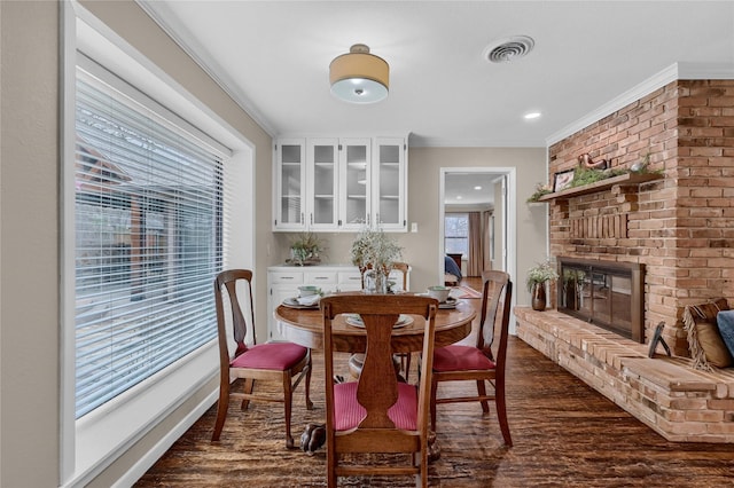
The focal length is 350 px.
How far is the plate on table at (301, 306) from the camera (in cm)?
213.6
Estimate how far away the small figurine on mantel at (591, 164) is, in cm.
337.7
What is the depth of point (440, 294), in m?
2.15
